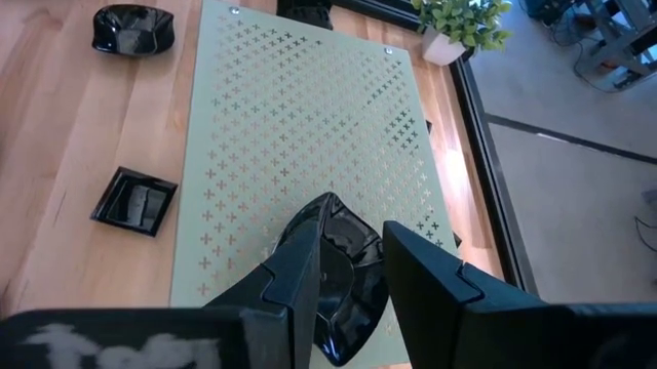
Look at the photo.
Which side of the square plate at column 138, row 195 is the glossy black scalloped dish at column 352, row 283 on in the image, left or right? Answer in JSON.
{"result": "right"}
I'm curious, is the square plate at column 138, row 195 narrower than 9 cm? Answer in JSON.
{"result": true}
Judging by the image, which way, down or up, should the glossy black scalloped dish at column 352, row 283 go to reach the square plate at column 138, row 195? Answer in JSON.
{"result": "up"}
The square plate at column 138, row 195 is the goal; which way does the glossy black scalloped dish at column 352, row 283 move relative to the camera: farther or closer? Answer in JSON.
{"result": "farther"}
